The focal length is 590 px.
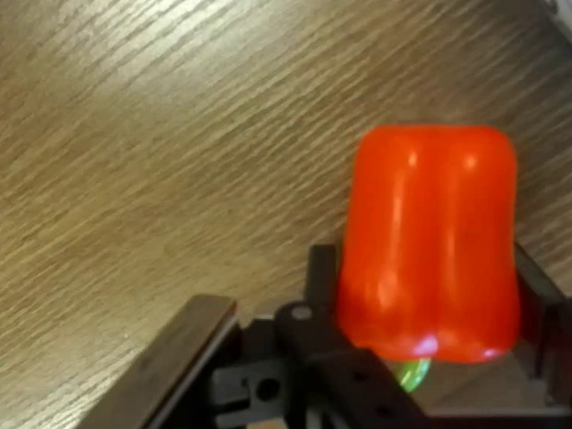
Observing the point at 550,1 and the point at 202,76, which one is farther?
the point at 202,76

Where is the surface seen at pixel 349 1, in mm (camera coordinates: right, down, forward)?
(19, -62, 170)

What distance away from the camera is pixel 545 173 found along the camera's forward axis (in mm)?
174

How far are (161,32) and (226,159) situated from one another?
4.3cm

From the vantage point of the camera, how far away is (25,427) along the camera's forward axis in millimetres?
239

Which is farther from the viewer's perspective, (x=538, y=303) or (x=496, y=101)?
(x=496, y=101)

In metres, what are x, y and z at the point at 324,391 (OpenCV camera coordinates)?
(0.006, 0.028, 0.094)

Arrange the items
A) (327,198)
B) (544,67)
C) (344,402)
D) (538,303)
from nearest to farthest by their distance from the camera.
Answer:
(344,402)
(538,303)
(544,67)
(327,198)

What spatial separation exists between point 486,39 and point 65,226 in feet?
0.496

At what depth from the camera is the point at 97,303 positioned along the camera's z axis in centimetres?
21.6

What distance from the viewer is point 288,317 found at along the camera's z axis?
12.4 centimetres

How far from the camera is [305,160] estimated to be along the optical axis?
0.187 meters

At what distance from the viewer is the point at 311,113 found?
0.597 feet

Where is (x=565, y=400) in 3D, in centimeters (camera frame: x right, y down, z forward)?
(5.4, 3.6, 11.0)

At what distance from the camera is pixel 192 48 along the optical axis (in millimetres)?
183

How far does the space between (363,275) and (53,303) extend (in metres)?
0.130

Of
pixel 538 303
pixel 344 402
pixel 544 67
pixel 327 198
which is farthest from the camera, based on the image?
pixel 327 198

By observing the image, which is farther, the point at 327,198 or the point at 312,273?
the point at 327,198

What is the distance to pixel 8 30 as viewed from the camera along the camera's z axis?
0.192 metres

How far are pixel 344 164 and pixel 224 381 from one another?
0.303 feet

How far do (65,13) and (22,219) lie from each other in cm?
7.3

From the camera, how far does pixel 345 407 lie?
88 millimetres

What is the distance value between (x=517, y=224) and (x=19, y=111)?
16.6cm
